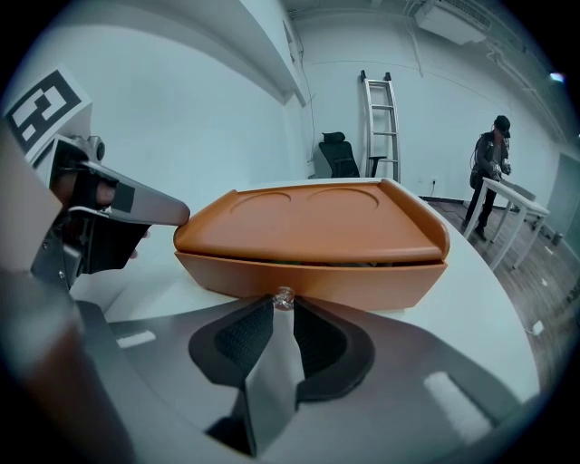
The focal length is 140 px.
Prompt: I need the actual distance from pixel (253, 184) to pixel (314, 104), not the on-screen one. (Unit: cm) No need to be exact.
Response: It's about 188 cm.

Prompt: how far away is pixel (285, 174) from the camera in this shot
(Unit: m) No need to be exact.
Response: 1.17 m, roughly.

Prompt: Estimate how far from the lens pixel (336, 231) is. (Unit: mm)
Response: I'd say 109 mm.

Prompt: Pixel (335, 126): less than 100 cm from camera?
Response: No

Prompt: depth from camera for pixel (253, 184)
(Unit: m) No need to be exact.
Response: About 0.63 m from the camera.

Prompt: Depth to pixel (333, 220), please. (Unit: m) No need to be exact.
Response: It's 0.12 m away.

